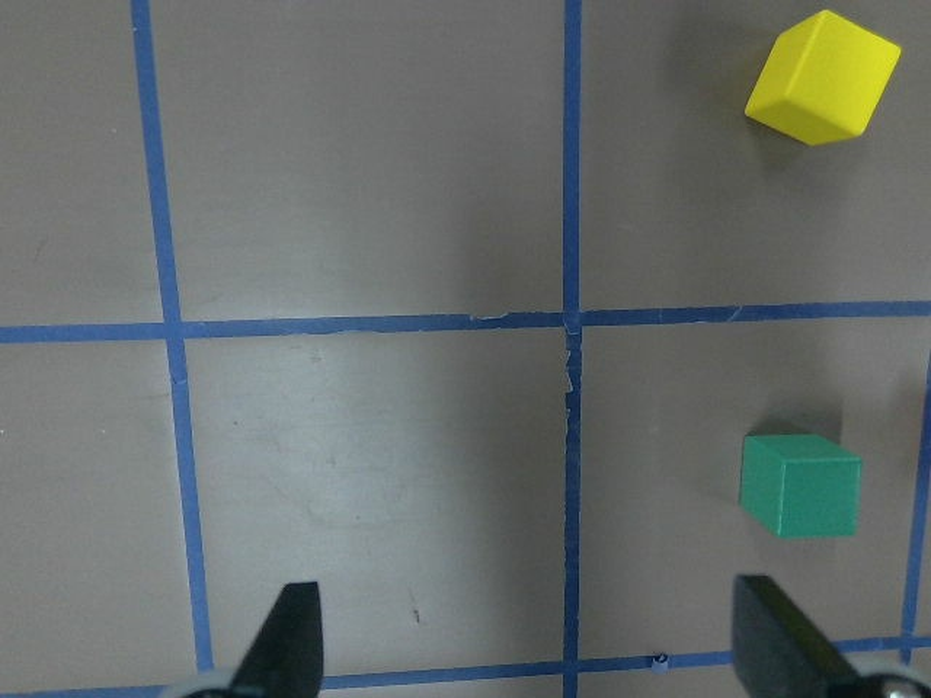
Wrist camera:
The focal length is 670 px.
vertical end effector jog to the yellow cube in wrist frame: Up: 18 cm.
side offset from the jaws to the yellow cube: Right: 17 cm.
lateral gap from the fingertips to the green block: Right: 18 cm.
